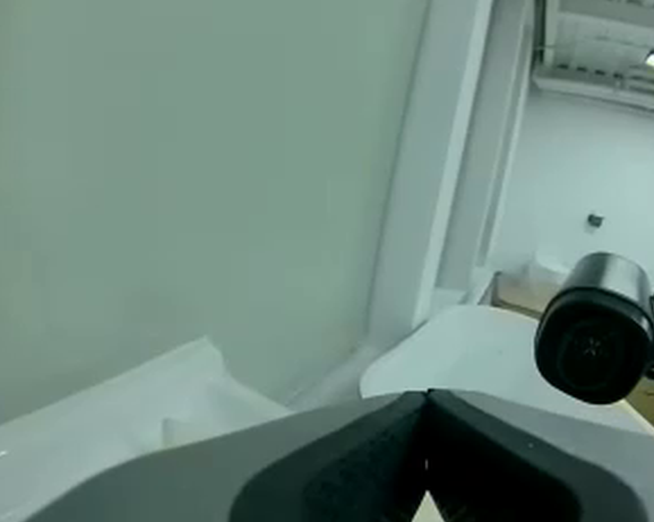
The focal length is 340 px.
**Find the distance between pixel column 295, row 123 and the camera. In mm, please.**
Roughly 638 millimetres.

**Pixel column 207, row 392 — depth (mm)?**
I'd estimate 379 millimetres.

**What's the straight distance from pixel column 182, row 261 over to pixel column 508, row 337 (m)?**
About 1.436 metres.

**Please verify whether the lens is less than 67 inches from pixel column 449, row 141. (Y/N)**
Y

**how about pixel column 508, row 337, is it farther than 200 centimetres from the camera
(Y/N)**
N

